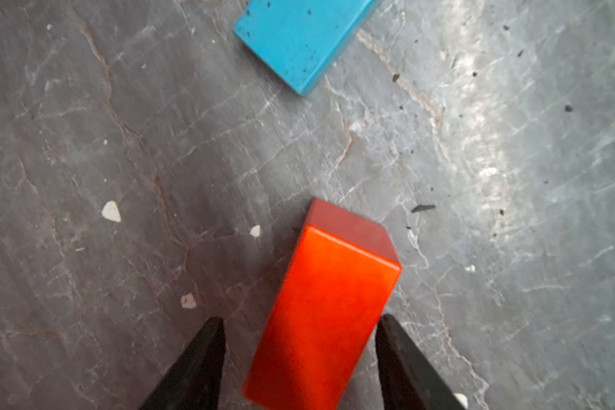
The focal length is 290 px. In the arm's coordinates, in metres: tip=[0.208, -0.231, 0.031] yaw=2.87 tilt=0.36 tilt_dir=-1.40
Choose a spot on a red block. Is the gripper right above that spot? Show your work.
Red block: pixel (345, 267)
Spot straight below the gripper: (301, 330)
Offset right in the picture: about 0.014 m
Offset up in the picture: about 0.026 m
Picture right, in the arm's axes = (cos(yaw), sin(yaw)) = (cos(2.87), sin(2.87)) = (-0.963, 0.268)
Picture up, in the arm's axes = (-sin(yaw), cos(yaw)) = (-0.268, -0.963)
Move = offset right * picture right + offset up * picture up = 0.014 * (-0.963, 0.268) + 0.026 * (-0.268, -0.963) = (-0.020, -0.021) m
Target = tip + move = (0.208, -0.231) + (-0.020, -0.021) = (0.188, -0.252) m
Distance to move = sqrt((-0.020)^2 + (-0.021)^2) = 0.029 m
Lined up (within 0.02 m)? 0.029 >= 0.02, so no
